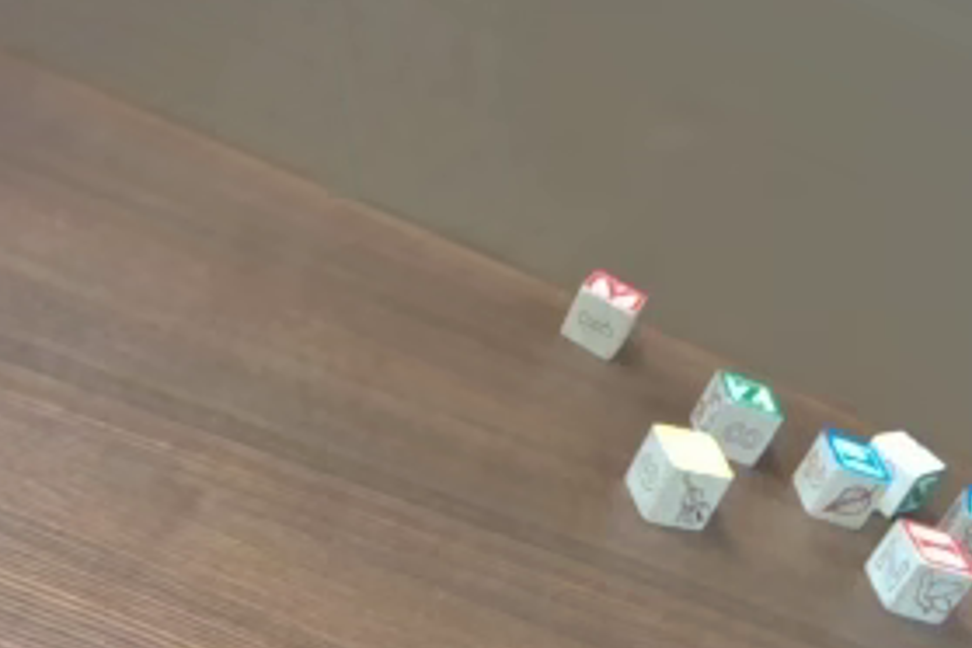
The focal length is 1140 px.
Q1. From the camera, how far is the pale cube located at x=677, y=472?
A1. Close to 45.9 cm.

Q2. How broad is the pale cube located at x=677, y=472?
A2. Something like 3.9 cm.

